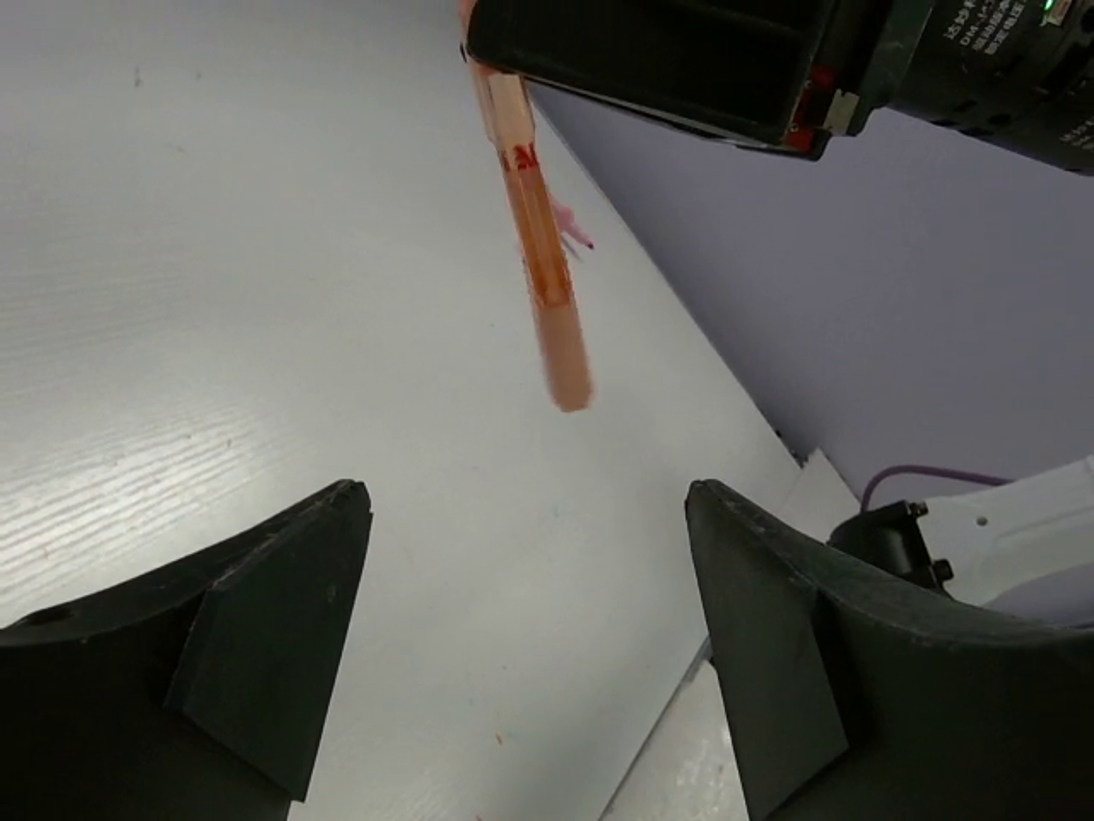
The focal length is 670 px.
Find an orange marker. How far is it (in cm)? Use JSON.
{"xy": [503, 94], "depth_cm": 16.8}
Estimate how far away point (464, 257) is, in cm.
52.4
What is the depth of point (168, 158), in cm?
38.5
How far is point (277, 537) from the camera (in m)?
0.106
